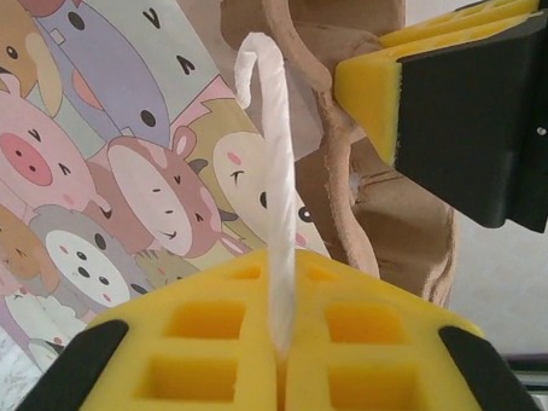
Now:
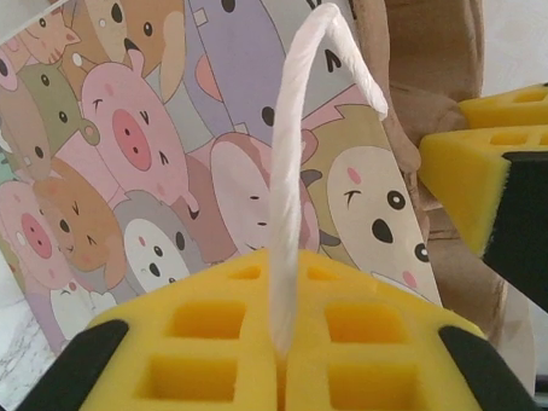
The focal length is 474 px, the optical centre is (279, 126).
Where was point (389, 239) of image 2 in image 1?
hidden
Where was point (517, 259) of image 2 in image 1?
moved
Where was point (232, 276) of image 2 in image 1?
on the gripper
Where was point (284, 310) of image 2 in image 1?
on the gripper
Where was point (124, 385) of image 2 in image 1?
on the gripper
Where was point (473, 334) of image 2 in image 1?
on the gripper
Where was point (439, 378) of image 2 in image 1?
on the gripper
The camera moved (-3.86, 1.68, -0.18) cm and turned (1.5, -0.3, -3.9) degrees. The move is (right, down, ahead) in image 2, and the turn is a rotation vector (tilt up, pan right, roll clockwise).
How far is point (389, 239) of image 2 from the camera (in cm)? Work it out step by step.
Match in image 1: hidden, so can't triangulate
Estimated depth ≈ 12.5 cm
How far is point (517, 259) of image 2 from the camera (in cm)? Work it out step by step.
Match in image 1: it moved, so can't triangulate
Estimated depth ≈ 13.5 cm
